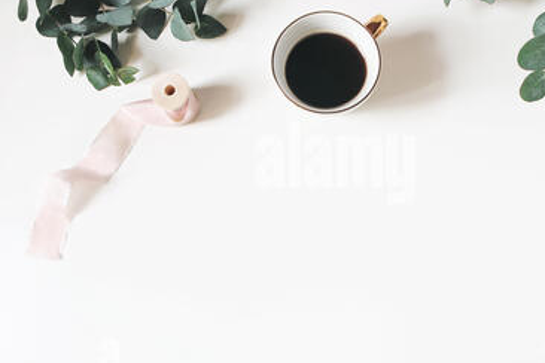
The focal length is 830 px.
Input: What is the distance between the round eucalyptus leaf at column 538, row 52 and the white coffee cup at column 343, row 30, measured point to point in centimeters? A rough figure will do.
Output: 16 cm
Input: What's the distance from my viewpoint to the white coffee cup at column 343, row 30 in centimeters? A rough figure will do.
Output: 69 cm
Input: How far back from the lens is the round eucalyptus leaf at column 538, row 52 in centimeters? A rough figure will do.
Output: 70 cm
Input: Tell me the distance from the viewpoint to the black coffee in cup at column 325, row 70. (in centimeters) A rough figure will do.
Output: 69 cm
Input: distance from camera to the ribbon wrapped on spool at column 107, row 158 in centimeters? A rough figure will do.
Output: 71 cm
